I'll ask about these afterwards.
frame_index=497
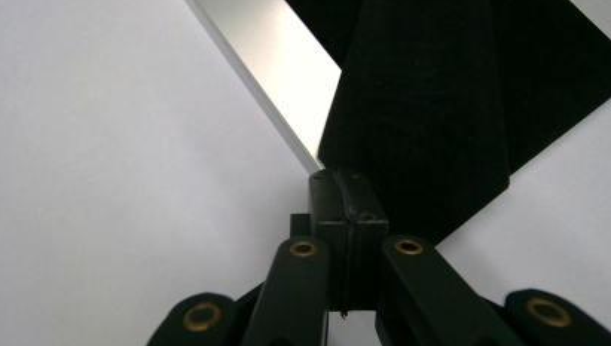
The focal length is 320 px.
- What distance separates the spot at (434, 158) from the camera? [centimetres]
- 11.8 cm
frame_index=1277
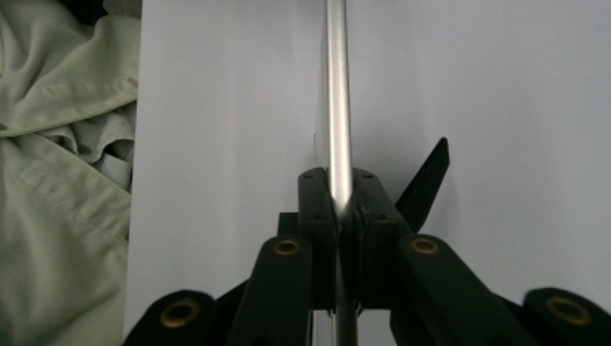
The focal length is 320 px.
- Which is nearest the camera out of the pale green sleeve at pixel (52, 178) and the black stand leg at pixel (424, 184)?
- the black stand leg
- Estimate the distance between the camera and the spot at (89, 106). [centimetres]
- 31.4 cm
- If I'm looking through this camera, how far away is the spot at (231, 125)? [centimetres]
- 27.5 cm
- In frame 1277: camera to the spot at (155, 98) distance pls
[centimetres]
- 28.8 cm
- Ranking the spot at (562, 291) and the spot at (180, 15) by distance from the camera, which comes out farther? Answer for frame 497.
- the spot at (180, 15)
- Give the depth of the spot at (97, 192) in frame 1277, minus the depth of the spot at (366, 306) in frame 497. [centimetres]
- 22.3 cm
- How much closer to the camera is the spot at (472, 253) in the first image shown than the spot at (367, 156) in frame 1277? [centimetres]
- 14.6 cm
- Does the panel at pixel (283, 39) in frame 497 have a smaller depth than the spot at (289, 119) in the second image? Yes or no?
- yes
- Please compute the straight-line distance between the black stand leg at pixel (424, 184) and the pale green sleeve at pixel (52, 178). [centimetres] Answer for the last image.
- 31.3 cm
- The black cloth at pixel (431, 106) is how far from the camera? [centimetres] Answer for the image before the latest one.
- 12.2 cm
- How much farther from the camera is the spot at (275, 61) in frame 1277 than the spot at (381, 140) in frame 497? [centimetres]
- 16.2 cm
